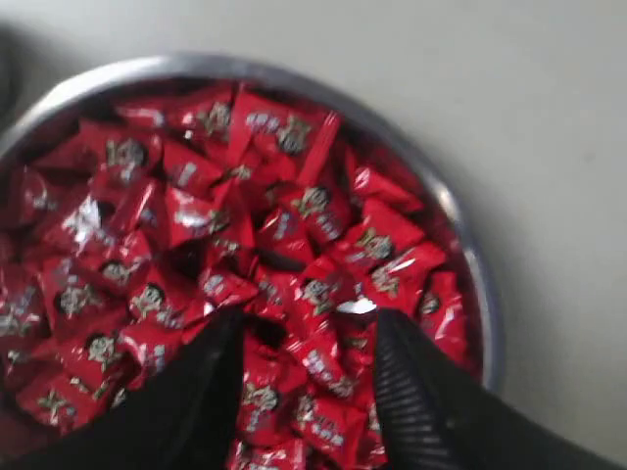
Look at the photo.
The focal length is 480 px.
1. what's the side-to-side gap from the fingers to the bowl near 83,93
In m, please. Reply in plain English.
For the fingers to line up with the bowl near 83,93, the hand should shift 0.086 meters to the left.
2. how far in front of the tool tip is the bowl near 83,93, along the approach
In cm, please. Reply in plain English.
Along the tool axis, the bowl near 83,93 sits beyond the tool tip by 9.1 centimeters.
